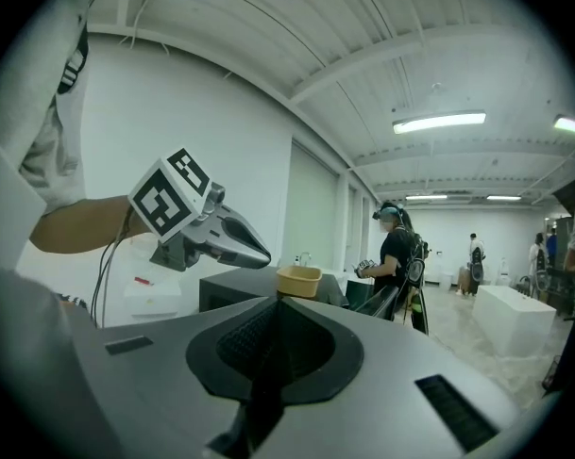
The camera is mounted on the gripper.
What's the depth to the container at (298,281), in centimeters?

31.8

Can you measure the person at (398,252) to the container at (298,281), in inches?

41.0

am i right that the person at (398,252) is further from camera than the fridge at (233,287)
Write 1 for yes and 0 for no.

1

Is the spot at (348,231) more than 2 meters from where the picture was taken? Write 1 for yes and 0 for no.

1

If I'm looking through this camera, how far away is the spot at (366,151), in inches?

85.5

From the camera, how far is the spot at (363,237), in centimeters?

341.3

